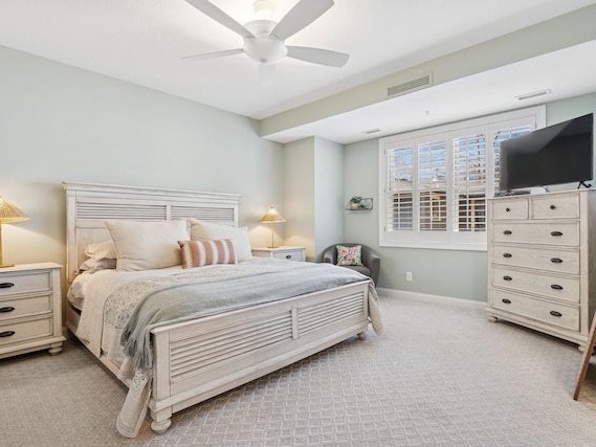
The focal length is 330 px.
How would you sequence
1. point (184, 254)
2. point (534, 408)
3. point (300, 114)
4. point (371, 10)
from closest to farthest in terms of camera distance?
point (534, 408) → point (371, 10) → point (184, 254) → point (300, 114)

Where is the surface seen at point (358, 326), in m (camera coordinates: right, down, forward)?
(0.55, 0.94, 3.04)

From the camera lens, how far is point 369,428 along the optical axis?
179 centimetres

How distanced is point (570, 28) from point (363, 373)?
2.98 meters

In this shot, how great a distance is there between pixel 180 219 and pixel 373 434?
9.98ft

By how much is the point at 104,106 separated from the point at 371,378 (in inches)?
145

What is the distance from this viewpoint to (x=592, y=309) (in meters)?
2.78

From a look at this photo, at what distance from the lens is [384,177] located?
16.5 ft

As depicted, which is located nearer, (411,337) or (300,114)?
(411,337)

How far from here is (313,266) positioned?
3066 millimetres

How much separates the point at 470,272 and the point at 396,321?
1309 mm

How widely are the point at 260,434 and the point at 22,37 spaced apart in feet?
11.8

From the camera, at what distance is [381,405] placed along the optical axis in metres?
2.01

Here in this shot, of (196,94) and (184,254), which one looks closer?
(184,254)

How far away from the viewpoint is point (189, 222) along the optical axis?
12.3 ft

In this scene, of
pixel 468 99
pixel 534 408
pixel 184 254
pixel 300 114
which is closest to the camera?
pixel 534 408

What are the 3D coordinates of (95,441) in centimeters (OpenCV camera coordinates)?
(-102, 110, 167)

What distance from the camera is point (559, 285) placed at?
9.71 ft

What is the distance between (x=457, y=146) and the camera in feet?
14.3

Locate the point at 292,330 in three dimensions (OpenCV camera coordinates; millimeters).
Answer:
(-40, 787, 2449)

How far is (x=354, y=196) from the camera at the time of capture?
211 inches

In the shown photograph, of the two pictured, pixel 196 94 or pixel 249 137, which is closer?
pixel 196 94

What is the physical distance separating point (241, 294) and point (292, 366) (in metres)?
0.79
